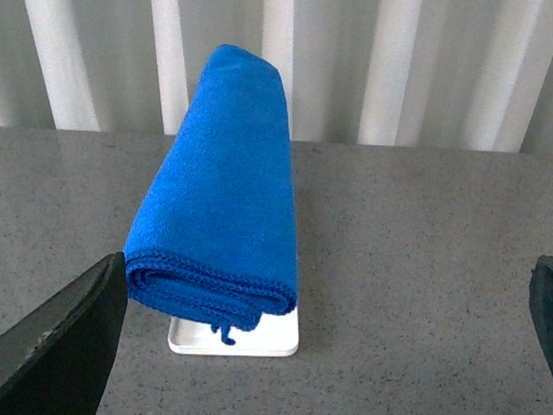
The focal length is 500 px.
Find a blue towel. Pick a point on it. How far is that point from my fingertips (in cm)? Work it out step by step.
Where the fingertips would meet: pixel (322, 274), depth ≈ 10.2 cm
Blue towel: pixel (211, 240), depth ≈ 29.9 cm
Ahead = object depth - fingertip depth = 29.9 - 10.2 = 19.7 cm
Right of the fingertips ≈ -4.9 cm
Down from the fingertips ≈ 2.1 cm
Distance = √(ahead² + right² + down²) = √(19.7² + (-4.9)² + 2.1²) = 20.4 cm
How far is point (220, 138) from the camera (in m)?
0.387
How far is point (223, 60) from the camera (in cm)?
52.6
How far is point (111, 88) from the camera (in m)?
0.710
